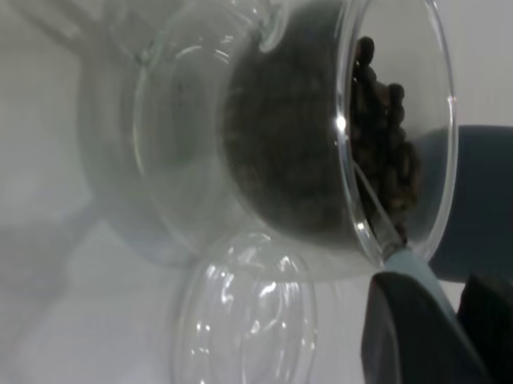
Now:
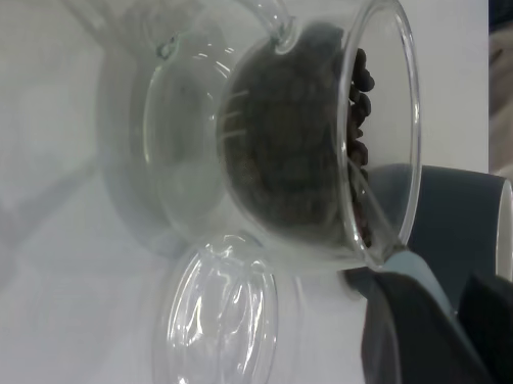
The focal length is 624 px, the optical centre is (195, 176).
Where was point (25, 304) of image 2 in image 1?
[14, 344]
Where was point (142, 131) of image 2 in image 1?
[135, 139]
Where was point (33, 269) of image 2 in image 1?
[19, 305]
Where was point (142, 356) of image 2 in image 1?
[158, 376]
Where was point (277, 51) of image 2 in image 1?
[261, 49]
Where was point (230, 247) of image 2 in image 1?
[251, 247]
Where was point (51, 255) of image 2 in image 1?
[40, 288]
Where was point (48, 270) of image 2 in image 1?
[38, 304]
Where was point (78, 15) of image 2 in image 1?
[45, 27]
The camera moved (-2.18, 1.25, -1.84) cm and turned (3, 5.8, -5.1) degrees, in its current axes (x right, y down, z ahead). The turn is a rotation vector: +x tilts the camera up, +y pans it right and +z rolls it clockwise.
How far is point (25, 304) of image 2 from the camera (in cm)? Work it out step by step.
In image 1: (14, 344)
Lens distortion: small
Corrected for the turn = (14, 344) rotated by (-3, -5.8, 5.1) degrees = (-77, 366)
Parallax in x = -77 - 25 = -102 px
Pixels from centre = -77 - 195 = -272 px
Depth = (focal length * move right - pixels from centre * move ahead) / parallax = (624 * (-2.18) - (-272) * (-1.84)) / (-102) = (-1360.32 - 500.48) / (-102) = -1860.8 / (-102) = 18.2 cm
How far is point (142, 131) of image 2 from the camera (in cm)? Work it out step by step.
In image 1: (135, 139)
Lens distortion: small
Corrected for the turn = (135, 139) rotated by (-3, -5.8, 5.1) degrees = (73, 163)
Parallax in x = 73 - 142 = -69 px
Pixels from centre = 73 - 195 = -122 px
Depth = (focal length * move right - pixels from centre * move ahead) / parallax = (624 * (-2.18) - (-122) * (-1.84)) / (-69) = (-1360.32 - 224.48) / (-69) = -1584.8 / (-69) = 23.0 cm
